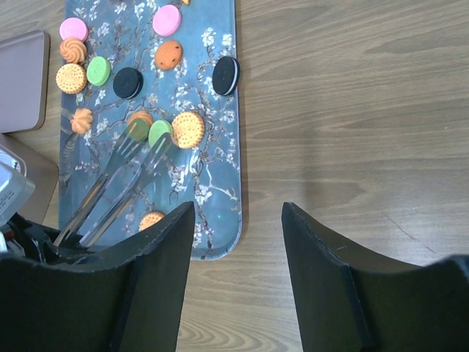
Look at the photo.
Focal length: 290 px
Suppose the green disc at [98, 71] gets bumped leftward in the photo. Does that move it toward the centre?

no

Someone behind the camera has a finger on the green disc. Should I tell them to slide it left or right to reach the round brown biscuit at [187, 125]?

right

If the robot must leave behind whichever item appears nearer the top of the photo, which of the round brown biscuit or the orange cookie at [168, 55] does it take?

the round brown biscuit

Which side of the gripper, from the camera's view, would a correct description put the round brown biscuit on, right or left?

left

